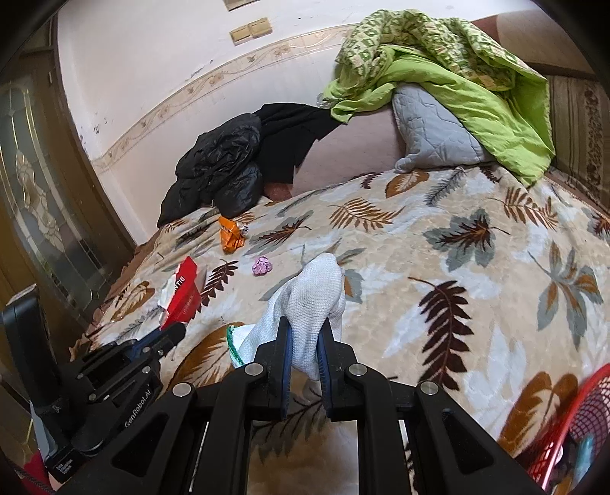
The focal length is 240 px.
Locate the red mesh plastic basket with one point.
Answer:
[572, 423]

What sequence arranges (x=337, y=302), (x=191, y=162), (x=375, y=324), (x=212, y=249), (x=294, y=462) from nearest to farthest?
(x=337, y=302), (x=294, y=462), (x=375, y=324), (x=212, y=249), (x=191, y=162)

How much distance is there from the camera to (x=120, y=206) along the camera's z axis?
99.4cm

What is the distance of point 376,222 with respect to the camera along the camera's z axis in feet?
1.33

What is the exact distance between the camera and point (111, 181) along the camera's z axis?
3.037 feet

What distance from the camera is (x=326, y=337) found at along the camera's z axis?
0.10 m

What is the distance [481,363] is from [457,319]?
0.188ft

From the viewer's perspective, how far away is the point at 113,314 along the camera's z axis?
0.47 m

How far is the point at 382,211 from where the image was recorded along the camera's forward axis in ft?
1.41

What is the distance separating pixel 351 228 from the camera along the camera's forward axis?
40.9 cm

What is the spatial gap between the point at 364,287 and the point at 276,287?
0.13 meters

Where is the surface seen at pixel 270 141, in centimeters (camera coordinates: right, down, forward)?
(-9.8, -39.4, 68.6)

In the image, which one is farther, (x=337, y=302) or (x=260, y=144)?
(x=260, y=144)

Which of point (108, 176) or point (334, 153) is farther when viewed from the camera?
point (108, 176)

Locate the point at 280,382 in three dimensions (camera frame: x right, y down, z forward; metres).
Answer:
(-0.007, 0.042, 0.074)

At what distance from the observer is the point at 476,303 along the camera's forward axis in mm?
200

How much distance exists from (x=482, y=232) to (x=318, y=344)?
1.107ft

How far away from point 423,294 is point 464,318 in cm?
6.0
